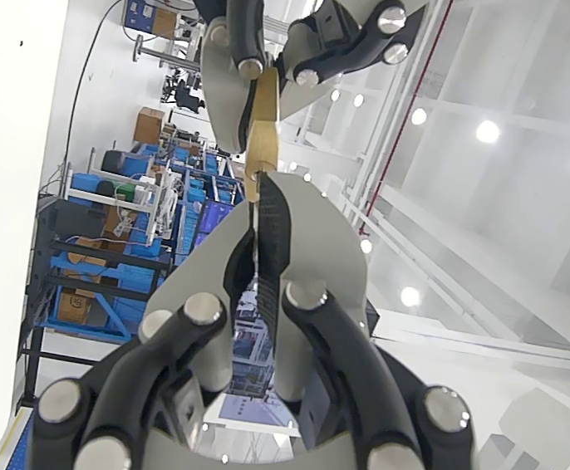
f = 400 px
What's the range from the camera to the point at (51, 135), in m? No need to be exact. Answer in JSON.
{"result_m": 2.5}

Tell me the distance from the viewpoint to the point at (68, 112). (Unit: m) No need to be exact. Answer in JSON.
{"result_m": 2.7}

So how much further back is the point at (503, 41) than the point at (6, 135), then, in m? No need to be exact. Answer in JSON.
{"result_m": 4.8}

